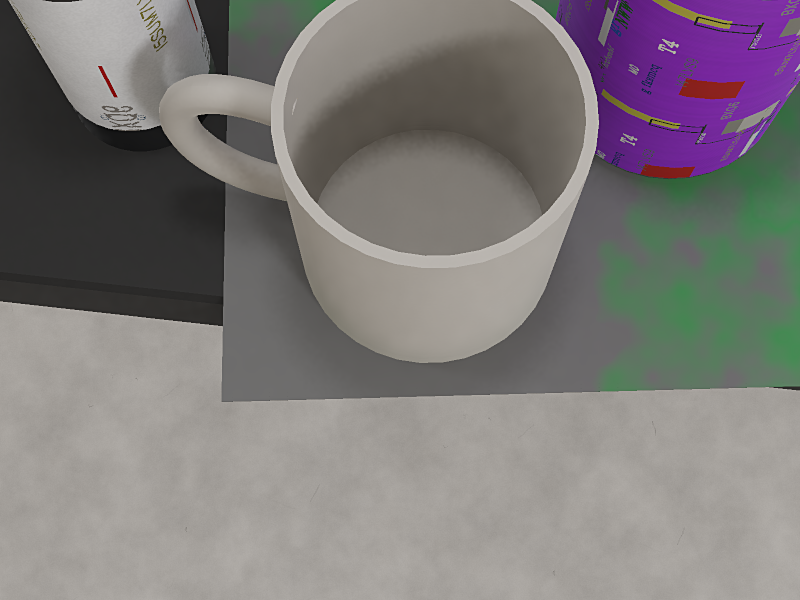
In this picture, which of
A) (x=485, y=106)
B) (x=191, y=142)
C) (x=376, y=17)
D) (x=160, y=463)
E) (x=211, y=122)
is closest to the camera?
(x=376, y=17)

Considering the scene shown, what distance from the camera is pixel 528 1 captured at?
282 millimetres

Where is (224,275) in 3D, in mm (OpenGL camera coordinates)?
(-54, 7, -352)

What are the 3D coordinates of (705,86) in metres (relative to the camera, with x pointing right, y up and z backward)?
(0.079, 0.055, -0.300)

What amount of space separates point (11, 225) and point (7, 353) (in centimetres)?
89.6

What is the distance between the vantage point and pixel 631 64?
0.304 metres

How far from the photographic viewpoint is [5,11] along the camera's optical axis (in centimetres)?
38.1

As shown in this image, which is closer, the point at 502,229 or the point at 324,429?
the point at 502,229

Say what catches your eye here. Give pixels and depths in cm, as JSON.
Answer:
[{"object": "mug", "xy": [414, 163], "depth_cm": 35.9}]

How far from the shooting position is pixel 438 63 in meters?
0.322

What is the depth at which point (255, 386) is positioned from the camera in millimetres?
342

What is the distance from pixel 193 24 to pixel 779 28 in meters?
0.161

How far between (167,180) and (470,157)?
9.5 centimetres

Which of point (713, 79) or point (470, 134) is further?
point (470, 134)

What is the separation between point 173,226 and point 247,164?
3.9cm

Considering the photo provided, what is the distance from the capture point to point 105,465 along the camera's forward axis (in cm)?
116.7

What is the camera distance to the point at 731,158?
0.352 metres

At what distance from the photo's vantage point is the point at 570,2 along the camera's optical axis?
31.8cm
